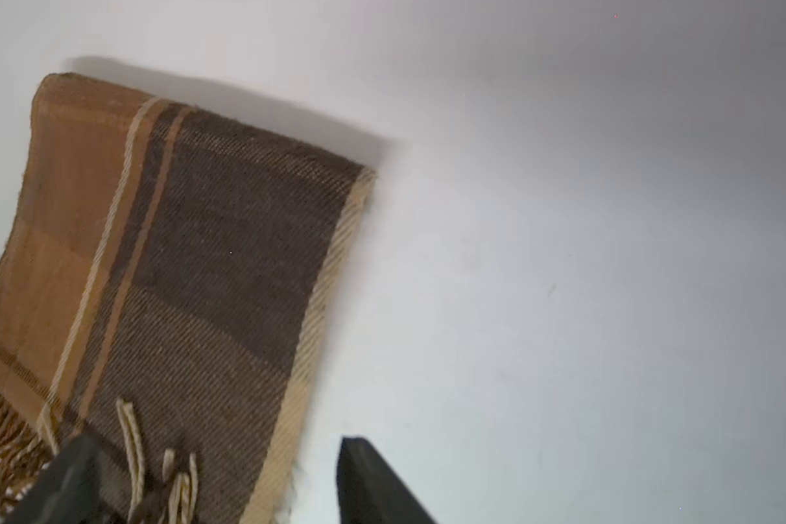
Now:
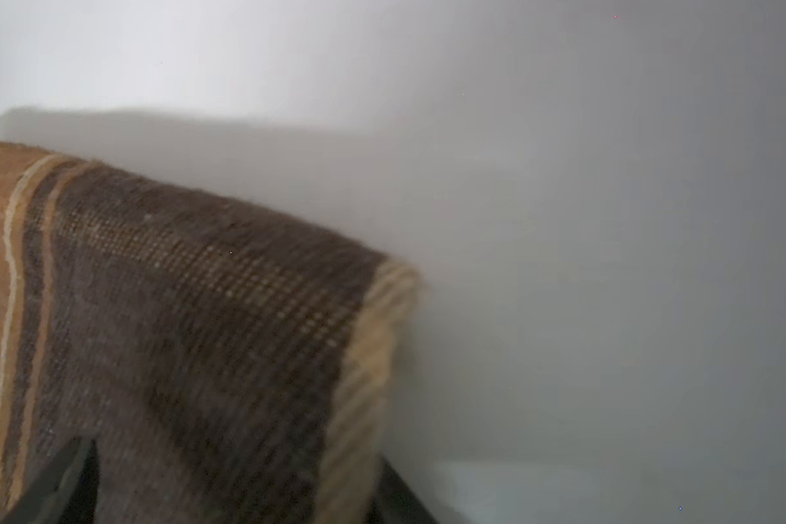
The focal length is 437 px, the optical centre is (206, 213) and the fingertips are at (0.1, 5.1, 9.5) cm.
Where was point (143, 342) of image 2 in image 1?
[244, 195]
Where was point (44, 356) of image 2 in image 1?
[157, 212]
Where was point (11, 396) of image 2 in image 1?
[121, 238]
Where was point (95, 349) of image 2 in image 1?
[206, 202]
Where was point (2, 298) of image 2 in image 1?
[113, 180]
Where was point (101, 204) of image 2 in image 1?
[217, 129]
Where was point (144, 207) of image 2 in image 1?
[247, 134]
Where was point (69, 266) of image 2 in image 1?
[189, 160]
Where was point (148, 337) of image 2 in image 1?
[248, 193]
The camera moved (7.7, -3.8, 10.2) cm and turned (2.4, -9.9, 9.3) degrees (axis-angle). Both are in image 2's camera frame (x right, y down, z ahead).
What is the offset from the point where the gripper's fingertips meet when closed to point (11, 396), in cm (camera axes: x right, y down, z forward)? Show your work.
Same point in image 1: (121, 238)
Lens distortion: small
Without the rotation = (121, 238) rotated by (-2.4, 9.9, -9.3) degrees = (204, 263)
Shift in x = 204 - 11 = 193 px
Pixels from centre = 204 - 206 = -2 px
Depth = (focal length · move right - pixels from centre · move ahead) / shift = (437 · 7.7 - (-2) · 10.2) / 193 = (3364.9 - (-20.4)) / 193 = 3385.3 / 193 = 17.5 cm
Right of the camera ≈ -7.8 cm
Down from the camera ≈ 6.8 cm
Offset = (right, down, depth) - fingertips = (-7.8, 6.8, 17.5) - (0.1, 5.1, 9.5) = (-7.9, 1.7, 8.0) cm
Is that point where the fingertips would close? no
